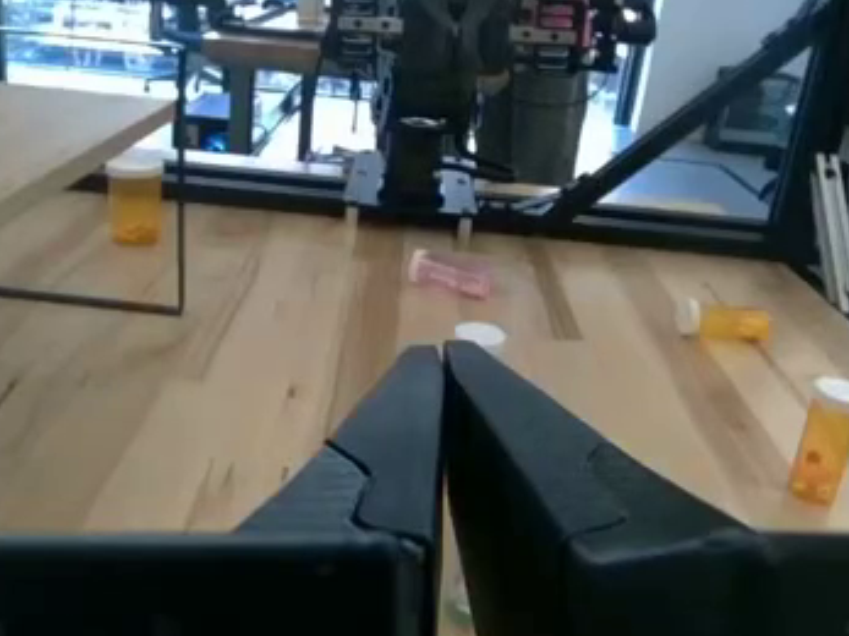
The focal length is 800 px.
### Give me the range from the camera to the orange medicine bottle seen at (842, 402).
38.1 cm from the camera.

### L/R offset to the orange medicine bottle seen at (842, 402) from the tips?
About 22.0 cm right.

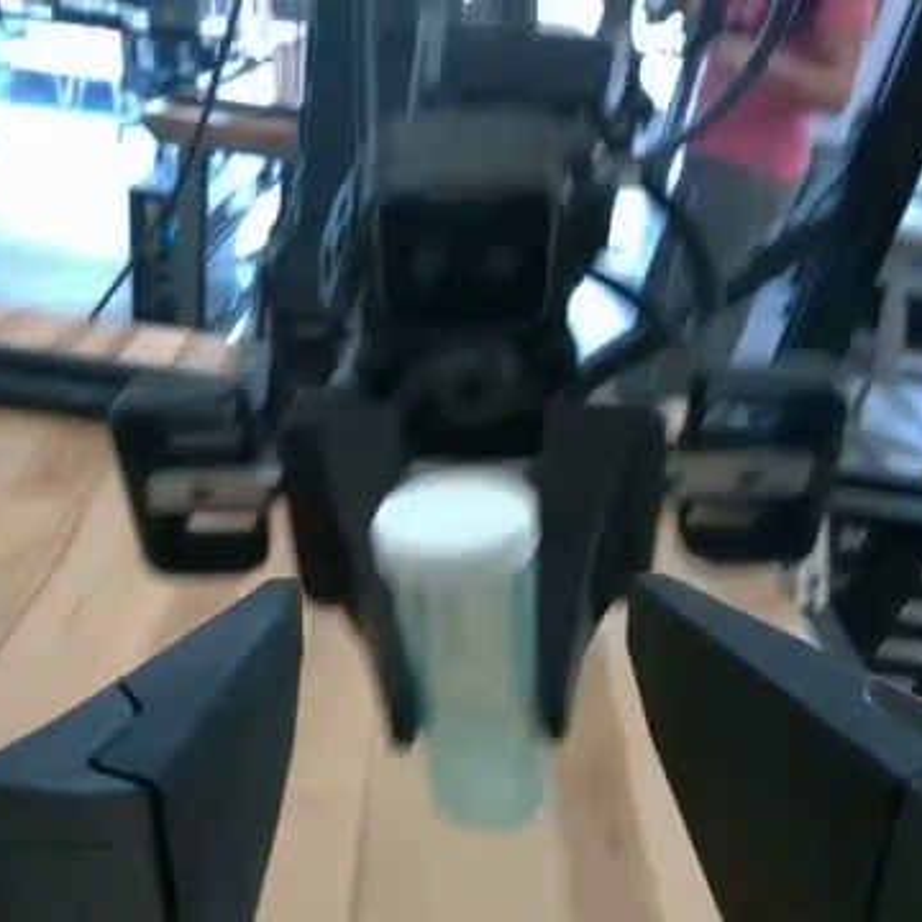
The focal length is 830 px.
### Give me the range from the camera to the small bottle seen at (457, 521).
13.5 cm from the camera.

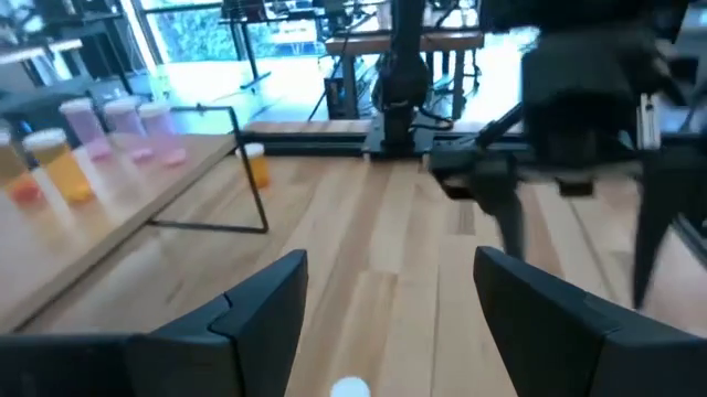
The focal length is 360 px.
### Give me the range from the camera to the white cap seen at (48, 138).
28.7 cm from the camera.

